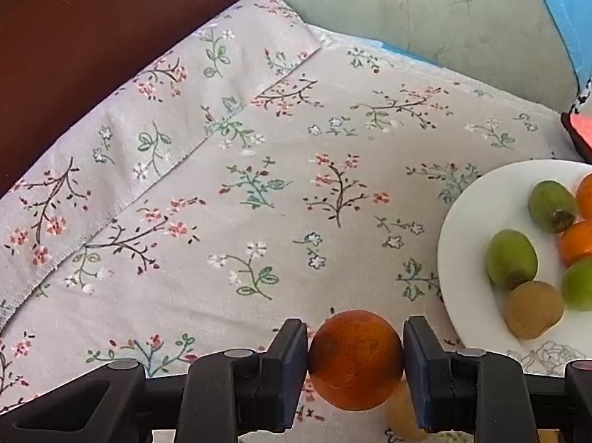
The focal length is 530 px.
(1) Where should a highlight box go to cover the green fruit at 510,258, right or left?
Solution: Right
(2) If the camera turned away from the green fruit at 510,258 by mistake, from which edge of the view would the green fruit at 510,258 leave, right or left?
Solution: Right
